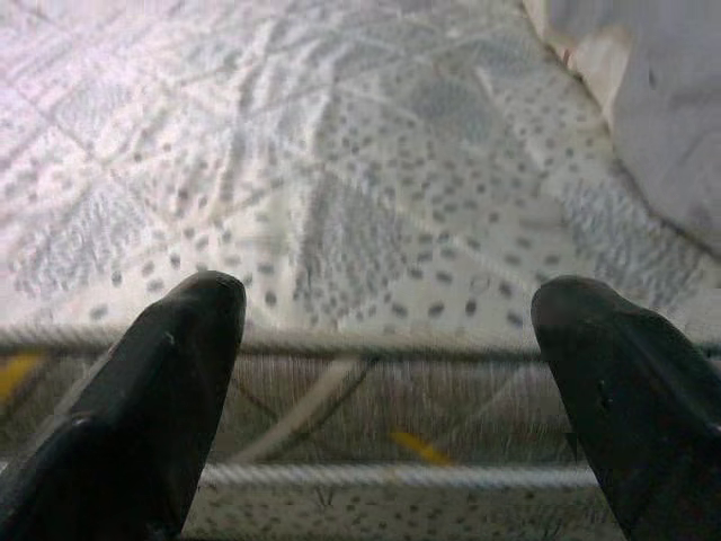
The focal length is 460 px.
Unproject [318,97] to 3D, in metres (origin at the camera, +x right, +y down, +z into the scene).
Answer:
(-0.038, -0.144, 0.379)

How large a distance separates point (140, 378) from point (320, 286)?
0.540 ft

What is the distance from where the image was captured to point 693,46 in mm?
253

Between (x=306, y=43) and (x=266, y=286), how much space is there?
1.133ft

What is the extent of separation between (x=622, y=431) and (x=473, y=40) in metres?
0.489

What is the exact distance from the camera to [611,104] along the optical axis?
32.8 cm

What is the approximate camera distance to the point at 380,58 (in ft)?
1.447

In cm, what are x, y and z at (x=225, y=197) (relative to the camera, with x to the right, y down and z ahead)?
(-8.4, -4.5, 28.0)

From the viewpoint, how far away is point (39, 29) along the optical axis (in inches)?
21.28

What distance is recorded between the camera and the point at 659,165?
26.2 centimetres

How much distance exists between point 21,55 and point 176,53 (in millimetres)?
163

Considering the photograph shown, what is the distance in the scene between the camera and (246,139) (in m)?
0.332

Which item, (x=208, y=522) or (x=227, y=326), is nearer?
(x=227, y=326)

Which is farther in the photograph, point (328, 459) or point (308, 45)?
point (308, 45)

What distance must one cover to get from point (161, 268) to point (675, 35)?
1.049 feet

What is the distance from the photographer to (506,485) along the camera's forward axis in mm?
227

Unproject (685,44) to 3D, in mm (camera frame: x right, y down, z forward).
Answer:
(182, -129, 259)

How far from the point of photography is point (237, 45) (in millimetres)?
476

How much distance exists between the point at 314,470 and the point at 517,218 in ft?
0.578

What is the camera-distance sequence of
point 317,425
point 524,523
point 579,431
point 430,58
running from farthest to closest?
point 430,58 > point 524,523 > point 317,425 > point 579,431

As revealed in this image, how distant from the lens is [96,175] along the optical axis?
0.305 metres

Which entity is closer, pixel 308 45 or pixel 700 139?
pixel 700 139

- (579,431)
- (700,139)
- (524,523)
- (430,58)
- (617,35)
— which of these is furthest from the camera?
(430,58)
